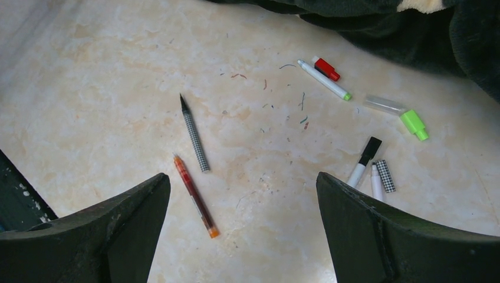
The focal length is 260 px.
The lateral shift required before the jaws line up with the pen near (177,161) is 9.1 cm left.
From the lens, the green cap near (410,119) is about 27.7 cm away.
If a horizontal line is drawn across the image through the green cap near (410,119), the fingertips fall below it.
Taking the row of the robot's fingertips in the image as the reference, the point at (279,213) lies below it.
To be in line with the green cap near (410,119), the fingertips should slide 18.0 cm right.
